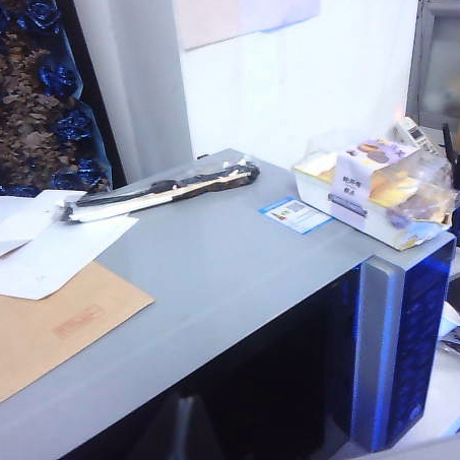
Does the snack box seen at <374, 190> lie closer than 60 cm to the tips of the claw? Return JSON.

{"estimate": true}

